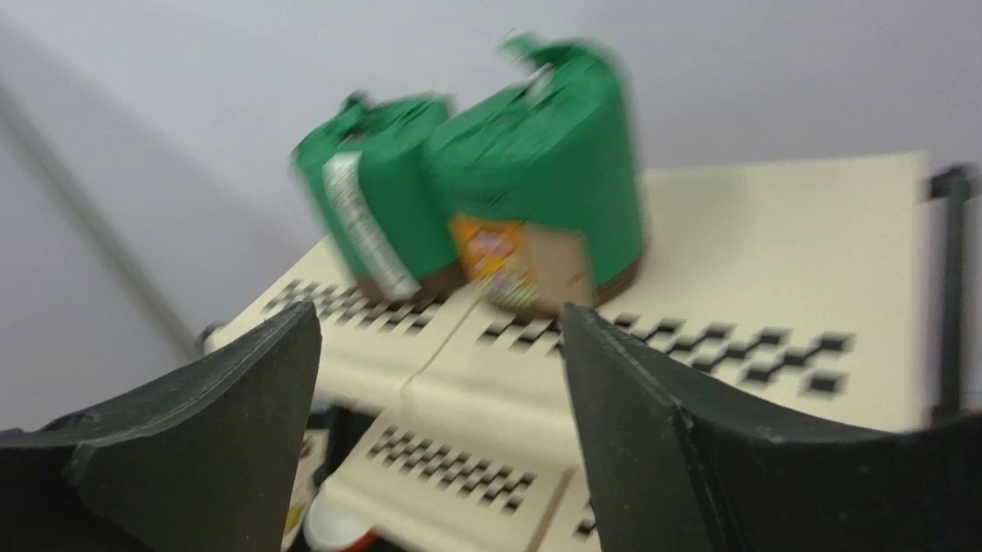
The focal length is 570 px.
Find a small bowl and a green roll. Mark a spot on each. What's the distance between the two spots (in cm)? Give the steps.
Small bowl: at (339, 534), depth ≈ 73.4 cm
Green roll: at (358, 157), depth ≈ 34.1 cm
Offset across the image ≈ 43.3 cm
Depth offset = 73.4 - 34.1 = 39.3 cm
Distance = √(offset across the image² + depth offset²) = √(43.3² + 39.3²) = 58.5 cm
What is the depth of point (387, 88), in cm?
63.6
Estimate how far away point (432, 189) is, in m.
0.352
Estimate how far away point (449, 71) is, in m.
0.605
